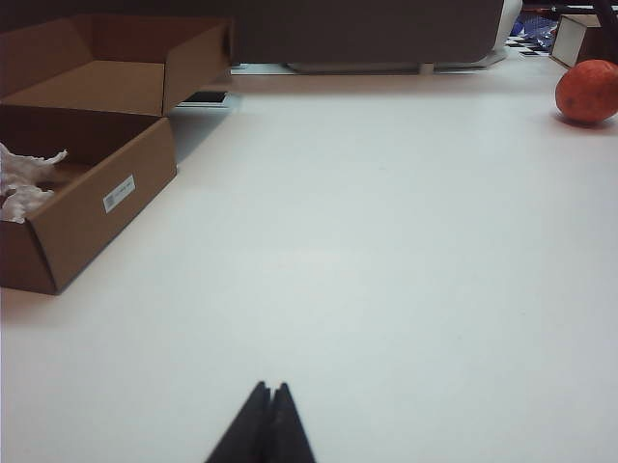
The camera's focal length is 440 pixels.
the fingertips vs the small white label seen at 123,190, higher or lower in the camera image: lower
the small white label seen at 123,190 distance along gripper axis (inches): 10.2
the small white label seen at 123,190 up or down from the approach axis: down
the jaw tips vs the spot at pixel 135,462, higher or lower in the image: higher
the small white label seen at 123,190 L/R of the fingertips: left
